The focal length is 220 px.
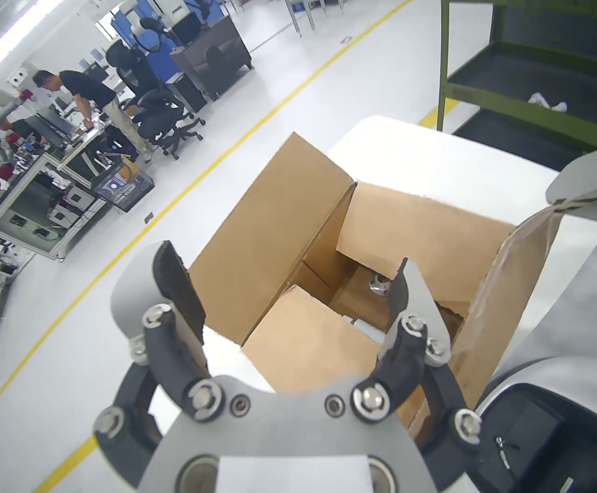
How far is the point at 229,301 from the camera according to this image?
32.5 centimetres

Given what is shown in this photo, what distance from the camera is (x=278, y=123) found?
6.868 ft

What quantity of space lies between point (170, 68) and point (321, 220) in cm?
427.0

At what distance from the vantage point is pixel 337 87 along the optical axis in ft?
6.50

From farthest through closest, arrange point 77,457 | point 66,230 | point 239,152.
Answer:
point 66,230
point 239,152
point 77,457

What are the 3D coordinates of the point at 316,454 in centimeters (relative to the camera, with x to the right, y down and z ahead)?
(0.6, 4.9, 5.1)

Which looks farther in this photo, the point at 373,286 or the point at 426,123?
the point at 426,123

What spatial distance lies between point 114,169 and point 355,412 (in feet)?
10.37

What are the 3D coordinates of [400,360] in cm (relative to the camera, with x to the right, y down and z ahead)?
(3.7, 3.7, 7.2)

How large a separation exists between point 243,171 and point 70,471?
97.79 inches

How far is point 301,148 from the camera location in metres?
0.33

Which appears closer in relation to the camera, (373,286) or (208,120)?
(373,286)

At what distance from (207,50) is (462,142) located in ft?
11.45

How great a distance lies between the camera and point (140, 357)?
0.07m

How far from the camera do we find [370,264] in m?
0.35

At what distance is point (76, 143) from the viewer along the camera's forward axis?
2311 millimetres

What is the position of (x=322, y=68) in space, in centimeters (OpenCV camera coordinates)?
(34.2, -189.1, 225.7)

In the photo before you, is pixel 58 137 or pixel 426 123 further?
pixel 58 137

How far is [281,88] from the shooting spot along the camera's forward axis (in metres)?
2.42

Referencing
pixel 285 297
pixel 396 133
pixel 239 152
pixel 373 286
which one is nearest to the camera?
pixel 285 297

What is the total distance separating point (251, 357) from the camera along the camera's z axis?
0.969ft

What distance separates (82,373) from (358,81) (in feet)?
10.82

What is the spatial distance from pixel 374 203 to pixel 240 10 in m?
7.87
